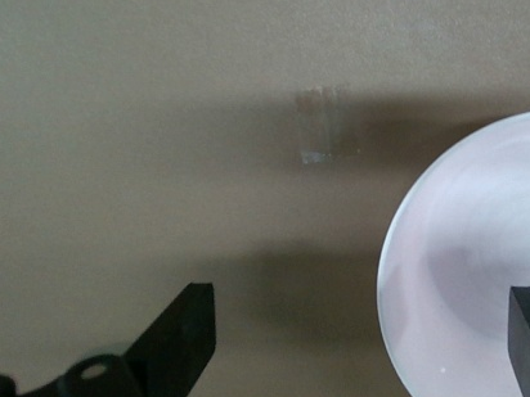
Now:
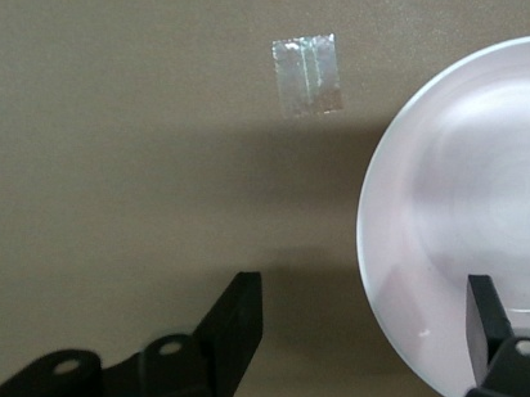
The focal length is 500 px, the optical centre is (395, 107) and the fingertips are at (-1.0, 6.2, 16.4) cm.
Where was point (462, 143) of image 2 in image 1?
[473, 190]
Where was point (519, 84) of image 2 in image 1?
out of view
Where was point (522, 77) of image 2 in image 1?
out of view
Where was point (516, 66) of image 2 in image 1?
[529, 128]
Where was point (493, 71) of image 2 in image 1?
[507, 132]
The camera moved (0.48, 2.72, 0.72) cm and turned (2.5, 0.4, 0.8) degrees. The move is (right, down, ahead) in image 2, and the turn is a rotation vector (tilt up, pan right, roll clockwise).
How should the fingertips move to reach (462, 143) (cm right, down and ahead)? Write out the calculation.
Same point in image 1: (473, 190)
Lens distortion: small
Corrected for the turn = (473, 190) rotated by (-2.5, -0.4, -0.8) degrees = (471, 211)
Parallax in y = 211 - 143 = 68 px
Pixels from centre = 211 - 107 = 104 px
Depth = (focal length * move down - pixels from centre * move ahead) / parallax = (500 * 2.72 - 104 * 0.72) / 68 = (1360 - 74.88) / 68 = 1285.12 / 68 = 18.9 cm
Right of the camera = (x - centre x) * depth / focal length = (462 - 395) * 18.9 / 500 = 2.5 cm
Down from the camera = (y - centre y) * depth / focal length = (143 - 107) * 18.9 / 500 = 1.4 cm
From the fingertips = (right, down, depth) - fingertips = (2.5, 1.4, 18.9) - (-1.0, 6.2, 16.4) = (3.5, -4.8, 2.5) cm
If I closed now, would that point be between the fingertips? no
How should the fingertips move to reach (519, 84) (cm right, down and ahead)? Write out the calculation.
Same point in image 1: out of view, so can't triangulate
Depth by eye ~ 18.5 cm
Right of the camera = (x - centre x) * depth / focal length = (519 - 395) * 18.5 / 500 = 4.6 cm
Down from the camera = (y - centre y) * depth / focal length = (84 - 107) * 18.5 / 500 = -0.9 cm
From the fingertips = (right, down, depth) - fingertips = (4.6, -0.9, 18.5) - (-1.0, 6.2, 16.4) = (5.6, -7.1, 2.1) cm
If I closed now, would that point be between the fingertips? no
